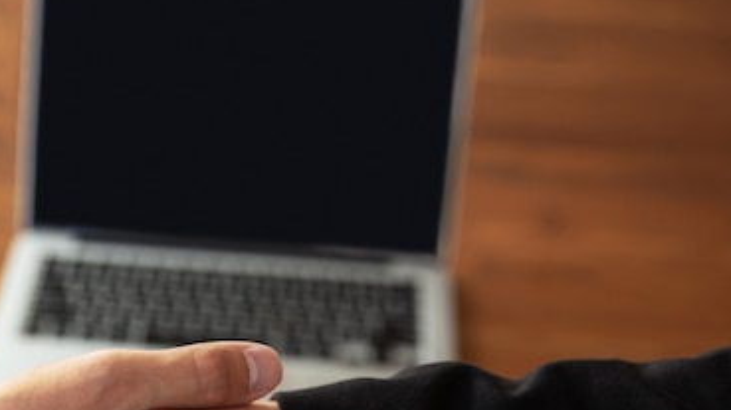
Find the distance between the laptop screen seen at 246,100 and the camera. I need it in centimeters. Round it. The depth is 129 cm.
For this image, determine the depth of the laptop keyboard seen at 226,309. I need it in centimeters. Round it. The depth is 129 cm.
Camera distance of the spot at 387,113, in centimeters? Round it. That's 127 cm.
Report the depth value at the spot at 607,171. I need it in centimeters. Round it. 141 cm, roughly.
